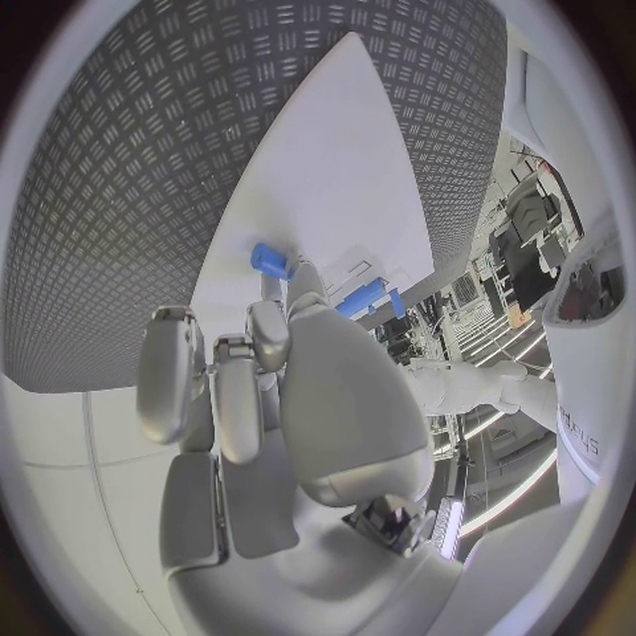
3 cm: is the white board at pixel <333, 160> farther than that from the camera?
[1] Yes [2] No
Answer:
1
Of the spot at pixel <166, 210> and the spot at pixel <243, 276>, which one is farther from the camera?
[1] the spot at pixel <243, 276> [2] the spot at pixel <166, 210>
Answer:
1
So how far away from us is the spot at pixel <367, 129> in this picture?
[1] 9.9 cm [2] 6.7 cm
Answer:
2
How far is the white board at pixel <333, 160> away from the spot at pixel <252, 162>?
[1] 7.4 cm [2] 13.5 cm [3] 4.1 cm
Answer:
3
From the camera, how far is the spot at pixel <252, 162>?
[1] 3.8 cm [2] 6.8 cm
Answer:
2
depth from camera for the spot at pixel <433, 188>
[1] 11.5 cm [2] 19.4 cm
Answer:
1
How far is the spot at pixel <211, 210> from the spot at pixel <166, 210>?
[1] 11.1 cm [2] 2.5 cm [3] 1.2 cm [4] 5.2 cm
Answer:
2
